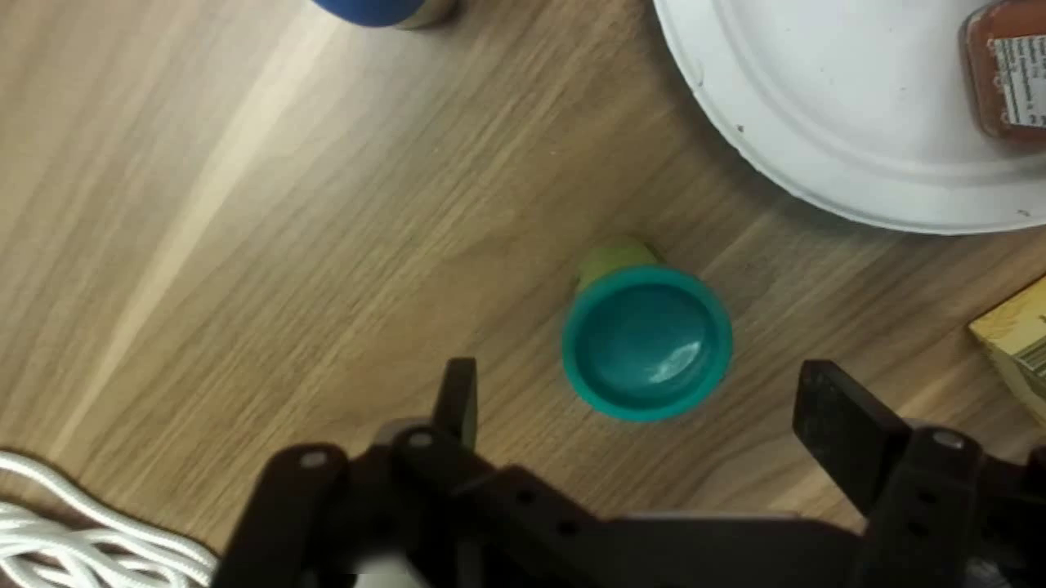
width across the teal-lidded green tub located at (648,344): 5.2 centimetres.
